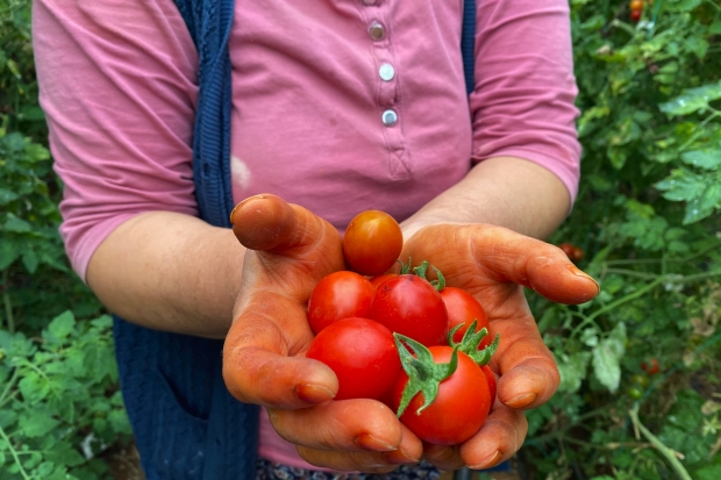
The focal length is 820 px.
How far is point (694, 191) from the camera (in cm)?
68.4
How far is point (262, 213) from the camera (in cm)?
47.2
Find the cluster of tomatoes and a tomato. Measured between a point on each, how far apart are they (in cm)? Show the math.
Cluster of tomatoes: at (402, 336), depth ~ 47.0 cm
Tomato: at (449, 402), depth ~ 46.1 cm
Gap across the image ~ 4.4 cm
Depth gap = 47.0 - 46.1 = 0.9 cm
Distance = sqrt(gap across the image**2 + depth gap**2) = sqrt(4.4**2 + 0.9**2) = 4.5 cm
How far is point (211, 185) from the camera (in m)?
0.62
